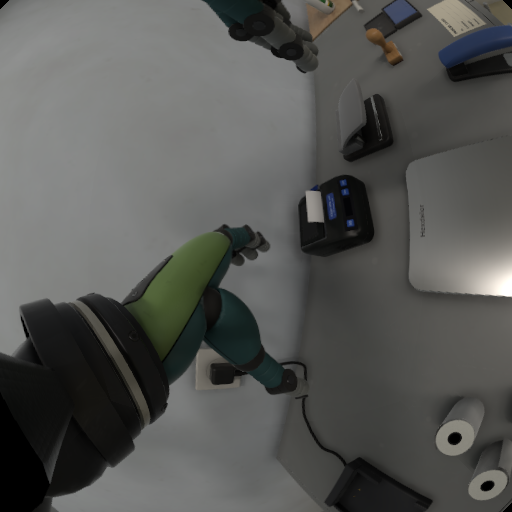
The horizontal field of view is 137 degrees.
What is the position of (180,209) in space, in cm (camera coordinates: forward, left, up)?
(32.1, 12.0, 7.4)

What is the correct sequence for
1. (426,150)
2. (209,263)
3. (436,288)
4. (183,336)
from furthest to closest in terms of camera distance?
1. (426,150)
2. (436,288)
3. (209,263)
4. (183,336)

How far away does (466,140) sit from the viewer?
0.144m

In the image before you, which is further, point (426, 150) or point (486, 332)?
point (426, 150)

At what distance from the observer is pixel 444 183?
172mm

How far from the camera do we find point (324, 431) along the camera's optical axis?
0.291 metres

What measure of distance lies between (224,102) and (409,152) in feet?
1.142

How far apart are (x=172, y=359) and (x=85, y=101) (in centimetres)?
46.3

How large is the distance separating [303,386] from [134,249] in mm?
289

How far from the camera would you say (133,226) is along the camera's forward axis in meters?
0.289

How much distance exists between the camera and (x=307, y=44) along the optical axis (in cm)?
8.6

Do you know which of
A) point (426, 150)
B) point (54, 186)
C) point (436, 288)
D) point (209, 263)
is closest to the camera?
point (209, 263)

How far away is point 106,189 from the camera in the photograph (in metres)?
0.268

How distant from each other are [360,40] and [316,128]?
0.284 m

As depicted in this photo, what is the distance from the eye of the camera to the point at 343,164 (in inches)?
14.15

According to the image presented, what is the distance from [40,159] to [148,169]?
21.8cm

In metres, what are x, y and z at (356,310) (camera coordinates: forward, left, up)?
(0.302, -0.157, -0.085)

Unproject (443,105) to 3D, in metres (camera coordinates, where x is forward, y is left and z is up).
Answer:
(0.162, -0.262, 0.211)

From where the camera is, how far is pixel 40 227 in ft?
0.709

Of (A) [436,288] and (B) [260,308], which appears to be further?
(B) [260,308]

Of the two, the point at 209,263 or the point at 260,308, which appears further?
the point at 260,308

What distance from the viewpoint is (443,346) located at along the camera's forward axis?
0.165 m

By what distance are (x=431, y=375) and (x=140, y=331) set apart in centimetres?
29.5
